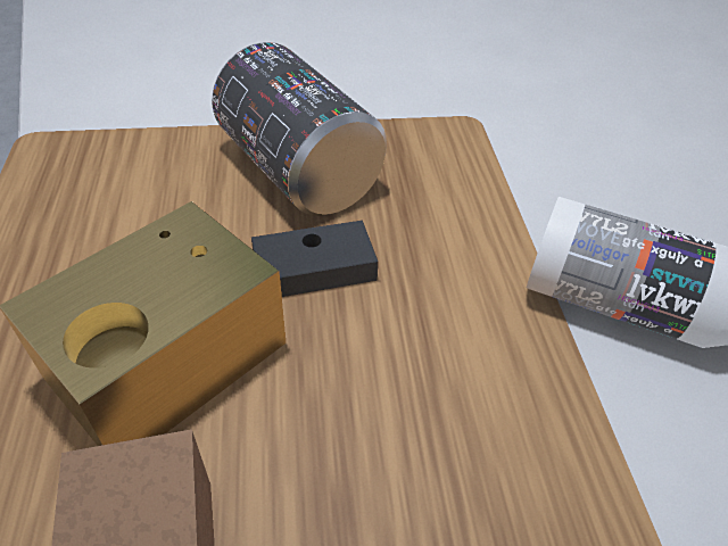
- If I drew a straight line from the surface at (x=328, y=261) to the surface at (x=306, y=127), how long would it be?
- approx. 3.1 inches
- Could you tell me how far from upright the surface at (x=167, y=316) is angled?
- approx. 90°
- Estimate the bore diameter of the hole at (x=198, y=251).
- approx. 0.3 inches
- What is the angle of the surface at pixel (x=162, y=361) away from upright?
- approx. 0°
